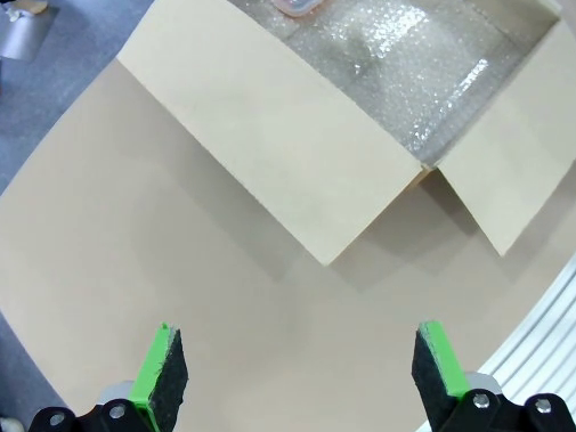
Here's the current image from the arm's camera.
Looking at this photo, what's the depth of the surface at <170, 217> (inches)?
Answer: ~18.3 in
Estimate the real-world distance between the surface at <135, 363> and the surface at <433, 301>. In inches, please.
Answer: ~13.9 in
dist the surface at <542, 70> to the surface at <234, 138> (inches)?
Answer: ~12.6 in
how far the surface at <502, 112> from the surface at <413, 416>
In inches, please.
Answer: ~13.2 in
